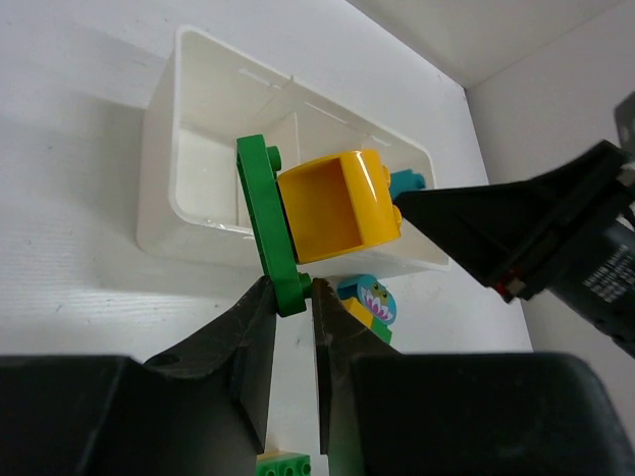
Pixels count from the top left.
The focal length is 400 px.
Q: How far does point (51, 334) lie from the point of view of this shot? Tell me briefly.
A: Around 0.238 meters.
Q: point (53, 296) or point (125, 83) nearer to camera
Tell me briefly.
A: Point (53, 296) is nearer the lens.
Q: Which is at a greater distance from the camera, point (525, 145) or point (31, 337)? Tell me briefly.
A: I think point (525, 145).
